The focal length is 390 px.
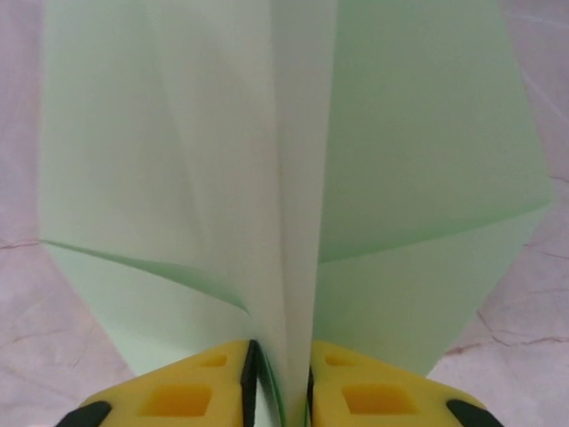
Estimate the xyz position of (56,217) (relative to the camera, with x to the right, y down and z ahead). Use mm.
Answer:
(-62, 1, 104)

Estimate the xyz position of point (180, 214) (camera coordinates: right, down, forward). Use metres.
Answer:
(-0.027, 0.000, 0.101)

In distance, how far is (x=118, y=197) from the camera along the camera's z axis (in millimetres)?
101

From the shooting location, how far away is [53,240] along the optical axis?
105mm

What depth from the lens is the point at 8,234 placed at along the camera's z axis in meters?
0.106

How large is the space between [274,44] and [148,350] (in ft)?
0.294

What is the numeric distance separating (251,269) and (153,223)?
0.093 ft

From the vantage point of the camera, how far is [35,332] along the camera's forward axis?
0.370ft

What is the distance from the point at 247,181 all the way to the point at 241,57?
29mm

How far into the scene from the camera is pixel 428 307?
0.102 metres

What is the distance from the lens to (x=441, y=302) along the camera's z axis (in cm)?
10.2

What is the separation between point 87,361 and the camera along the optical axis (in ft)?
0.374

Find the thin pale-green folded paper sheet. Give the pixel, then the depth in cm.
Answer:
[294, 171], 9.6 cm

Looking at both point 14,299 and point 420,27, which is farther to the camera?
point 14,299

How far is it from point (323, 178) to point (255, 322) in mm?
43

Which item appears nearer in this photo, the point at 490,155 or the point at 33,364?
the point at 490,155

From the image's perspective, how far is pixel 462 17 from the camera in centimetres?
8.6
